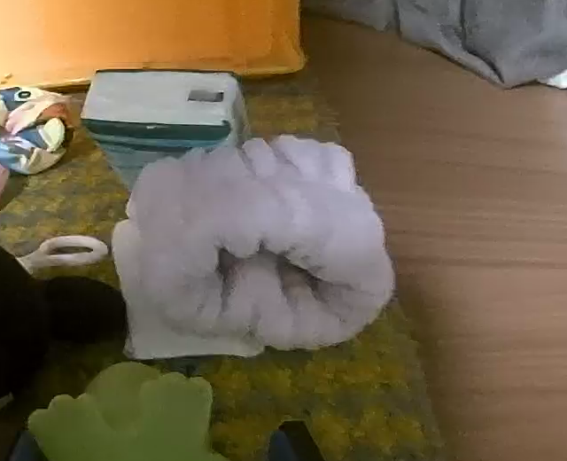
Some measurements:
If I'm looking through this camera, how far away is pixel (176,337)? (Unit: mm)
169 millimetres
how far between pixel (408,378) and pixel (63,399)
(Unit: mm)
110 millimetres
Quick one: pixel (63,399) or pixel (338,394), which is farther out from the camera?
Pixel (338,394)
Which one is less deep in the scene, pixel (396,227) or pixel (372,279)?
Pixel (372,279)
